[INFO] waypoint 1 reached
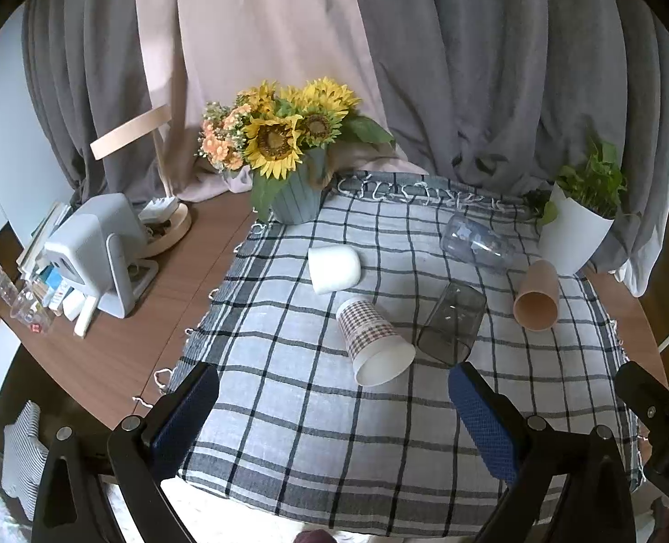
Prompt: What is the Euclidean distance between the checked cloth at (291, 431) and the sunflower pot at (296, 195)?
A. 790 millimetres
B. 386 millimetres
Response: B.

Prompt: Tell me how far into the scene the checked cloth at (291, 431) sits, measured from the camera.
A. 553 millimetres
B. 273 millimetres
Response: B.

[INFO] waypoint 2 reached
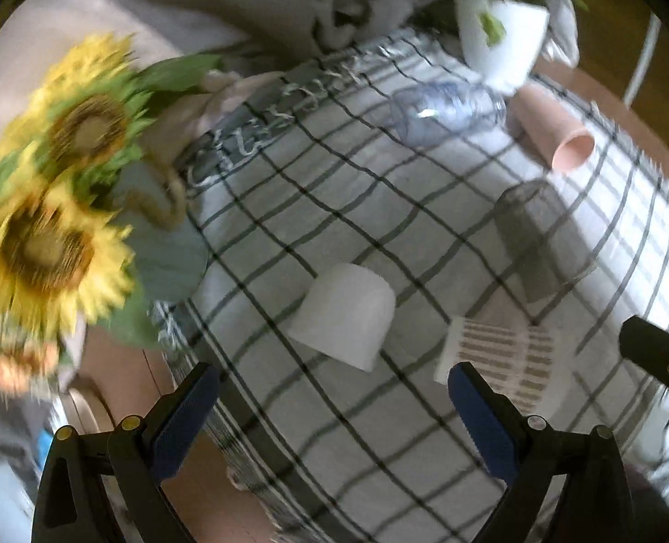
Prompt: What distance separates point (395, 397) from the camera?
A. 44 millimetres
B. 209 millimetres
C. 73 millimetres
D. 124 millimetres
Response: B.

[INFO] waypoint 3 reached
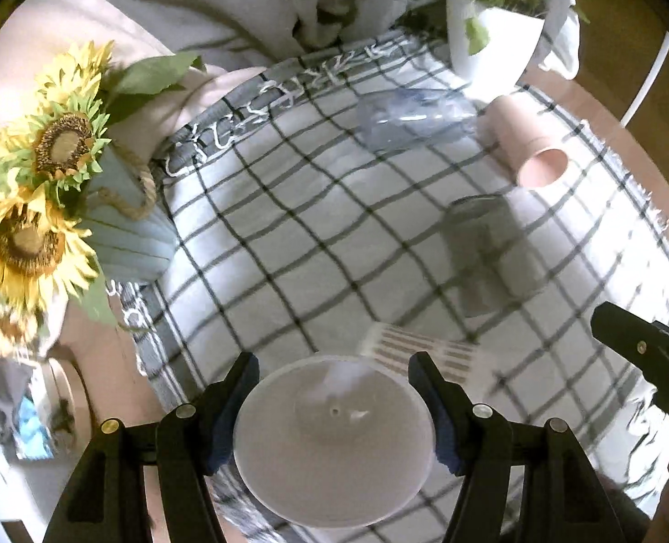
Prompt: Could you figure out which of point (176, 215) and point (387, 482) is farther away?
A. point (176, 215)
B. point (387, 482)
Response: A.

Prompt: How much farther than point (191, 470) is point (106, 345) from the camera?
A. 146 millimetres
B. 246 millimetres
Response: B.

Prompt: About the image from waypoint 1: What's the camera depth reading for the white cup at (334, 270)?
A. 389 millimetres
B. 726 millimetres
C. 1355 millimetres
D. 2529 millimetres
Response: A.

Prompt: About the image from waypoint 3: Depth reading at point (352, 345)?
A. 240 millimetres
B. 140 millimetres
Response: A.

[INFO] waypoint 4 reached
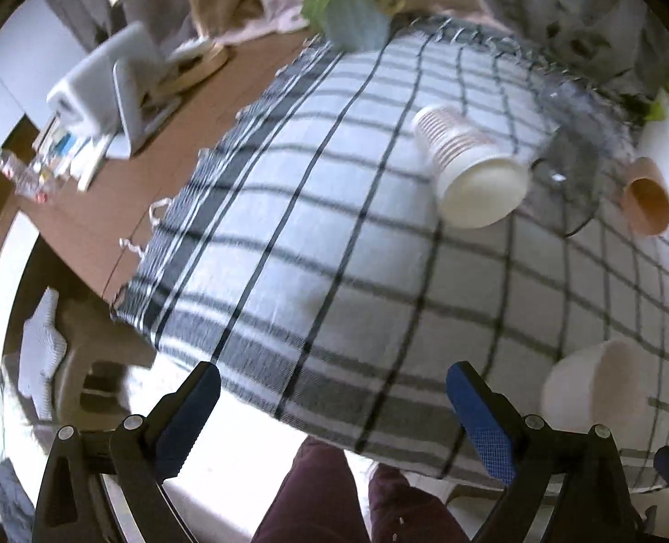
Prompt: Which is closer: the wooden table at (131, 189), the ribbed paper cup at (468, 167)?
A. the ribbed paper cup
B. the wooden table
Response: A.

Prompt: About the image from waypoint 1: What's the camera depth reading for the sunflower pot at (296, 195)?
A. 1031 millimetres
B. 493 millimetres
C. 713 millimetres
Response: B.

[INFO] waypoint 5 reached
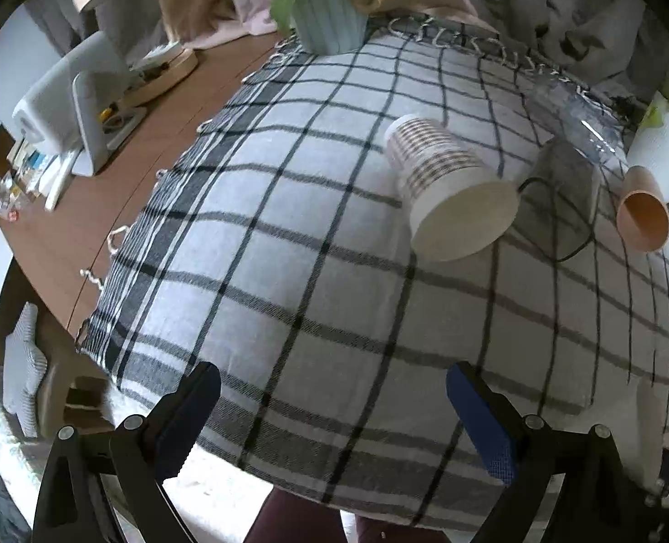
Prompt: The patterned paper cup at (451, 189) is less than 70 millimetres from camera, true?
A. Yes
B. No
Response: B.

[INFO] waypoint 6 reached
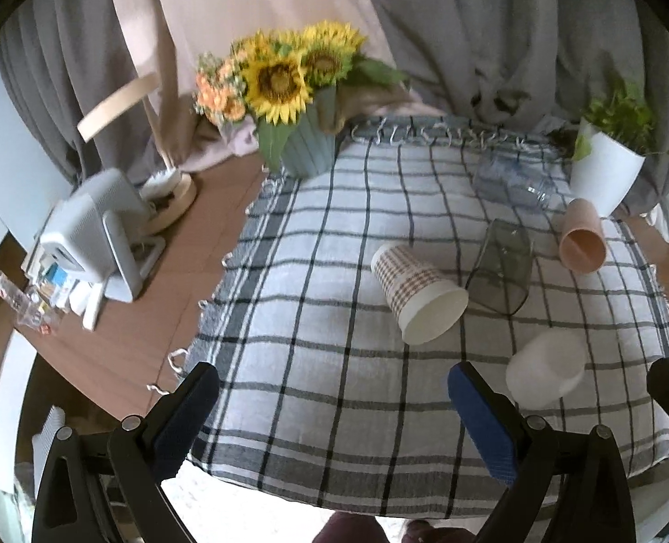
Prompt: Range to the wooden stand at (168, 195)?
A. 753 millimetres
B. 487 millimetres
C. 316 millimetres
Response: B.

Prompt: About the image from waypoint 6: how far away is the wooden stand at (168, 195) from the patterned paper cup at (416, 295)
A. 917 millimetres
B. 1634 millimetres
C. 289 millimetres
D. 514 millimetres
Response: D.

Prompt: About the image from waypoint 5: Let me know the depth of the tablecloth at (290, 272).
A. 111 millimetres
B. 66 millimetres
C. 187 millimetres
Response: C.

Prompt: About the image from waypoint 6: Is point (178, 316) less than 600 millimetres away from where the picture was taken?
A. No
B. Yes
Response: B.

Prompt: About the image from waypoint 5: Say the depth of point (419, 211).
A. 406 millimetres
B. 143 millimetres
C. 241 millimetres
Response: B.

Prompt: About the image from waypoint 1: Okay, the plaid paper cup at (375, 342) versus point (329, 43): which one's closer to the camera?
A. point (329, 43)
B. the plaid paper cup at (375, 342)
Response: B.

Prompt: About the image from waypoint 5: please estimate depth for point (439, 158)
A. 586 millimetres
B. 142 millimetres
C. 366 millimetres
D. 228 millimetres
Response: B.

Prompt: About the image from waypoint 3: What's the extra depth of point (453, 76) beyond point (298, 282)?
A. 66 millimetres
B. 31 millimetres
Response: A.

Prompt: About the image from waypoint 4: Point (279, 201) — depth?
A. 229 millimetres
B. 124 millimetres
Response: A.

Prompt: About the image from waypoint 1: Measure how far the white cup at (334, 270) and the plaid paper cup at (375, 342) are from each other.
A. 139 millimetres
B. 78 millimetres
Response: A.

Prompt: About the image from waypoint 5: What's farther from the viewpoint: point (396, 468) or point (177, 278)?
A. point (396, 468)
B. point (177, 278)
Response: B.

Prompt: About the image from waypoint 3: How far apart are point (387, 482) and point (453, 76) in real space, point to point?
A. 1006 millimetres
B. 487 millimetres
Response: B.

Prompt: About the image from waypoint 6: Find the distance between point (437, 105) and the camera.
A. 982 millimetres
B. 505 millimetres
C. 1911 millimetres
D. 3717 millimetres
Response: B.

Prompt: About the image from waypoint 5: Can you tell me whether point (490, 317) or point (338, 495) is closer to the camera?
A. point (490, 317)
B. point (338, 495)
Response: B.

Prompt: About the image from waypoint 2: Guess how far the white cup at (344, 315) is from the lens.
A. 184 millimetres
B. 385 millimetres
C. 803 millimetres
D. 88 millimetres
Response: A.

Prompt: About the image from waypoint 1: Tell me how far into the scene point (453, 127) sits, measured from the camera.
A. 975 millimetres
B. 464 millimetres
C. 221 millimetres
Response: B.

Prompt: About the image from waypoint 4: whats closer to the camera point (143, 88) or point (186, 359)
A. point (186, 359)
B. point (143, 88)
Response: A.

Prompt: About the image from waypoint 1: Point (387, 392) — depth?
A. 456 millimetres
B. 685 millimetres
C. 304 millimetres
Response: C.

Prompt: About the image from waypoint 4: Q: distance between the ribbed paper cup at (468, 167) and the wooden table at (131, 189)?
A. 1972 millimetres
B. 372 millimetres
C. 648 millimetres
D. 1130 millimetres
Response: B.

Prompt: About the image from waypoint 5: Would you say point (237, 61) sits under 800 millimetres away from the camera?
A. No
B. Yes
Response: B.

